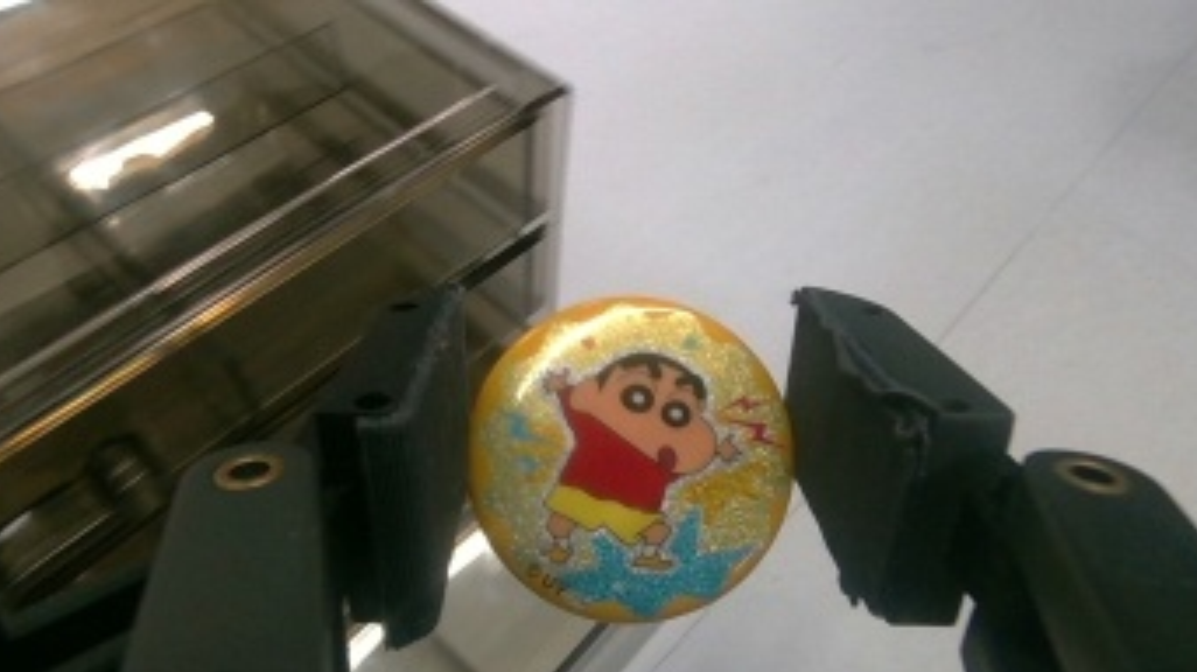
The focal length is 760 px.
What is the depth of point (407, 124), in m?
0.151
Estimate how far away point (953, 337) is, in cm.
25.6
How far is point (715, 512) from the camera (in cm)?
8.9
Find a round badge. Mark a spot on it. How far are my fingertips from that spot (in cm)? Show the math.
Where the fingertips would meet: pixel (611, 387), depth ≈ 10.8 cm
Round badge: pixel (631, 439), depth ≈ 9.0 cm
Ahead = object depth − fingertip depth = 9.0 − 10.8 = -1.8 cm
Right of the fingertips ≈ 0.2 cm
Down from the fingertips ≈ 0.7 cm
Total distance = √(ahead² + right² + down²) = √((-1.8)² + 0.2² + 0.7²) = 1.9 cm
